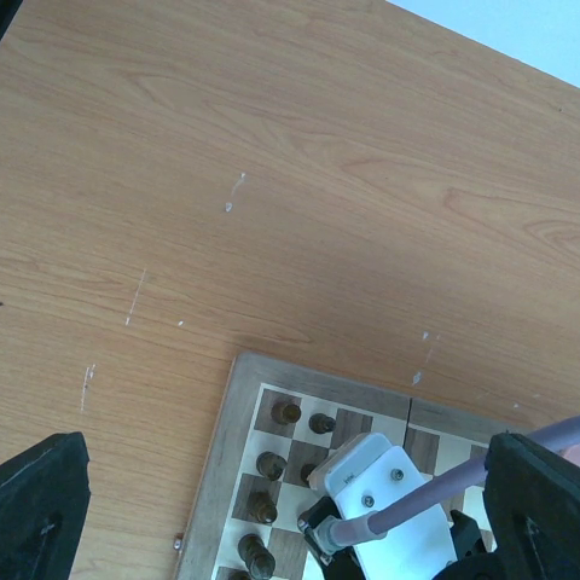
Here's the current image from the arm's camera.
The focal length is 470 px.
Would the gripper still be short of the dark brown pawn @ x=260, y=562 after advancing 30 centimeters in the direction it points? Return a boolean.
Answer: false
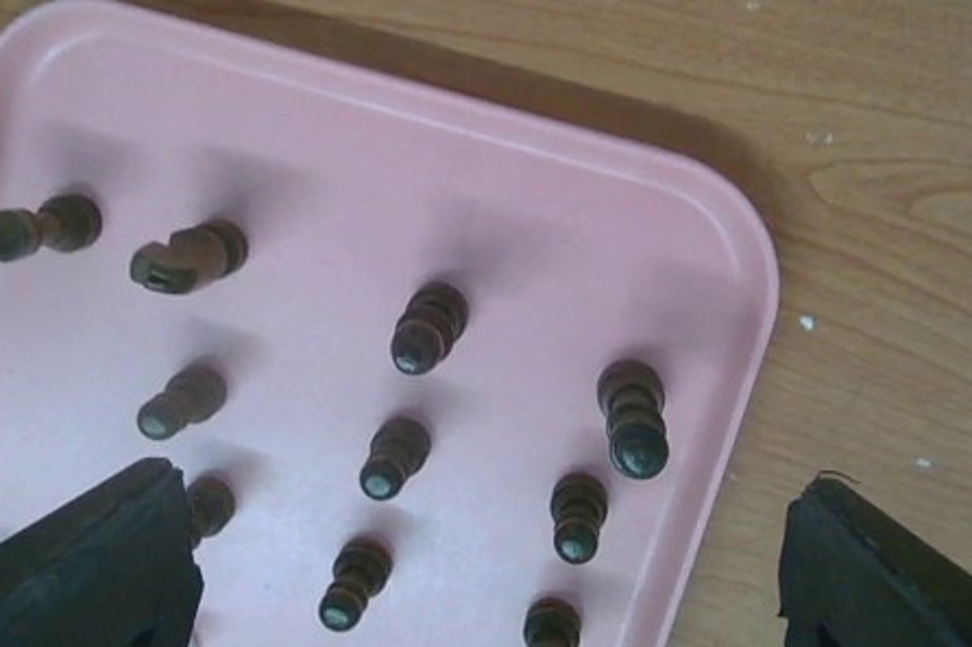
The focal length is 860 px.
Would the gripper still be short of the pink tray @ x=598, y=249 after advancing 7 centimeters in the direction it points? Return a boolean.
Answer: true
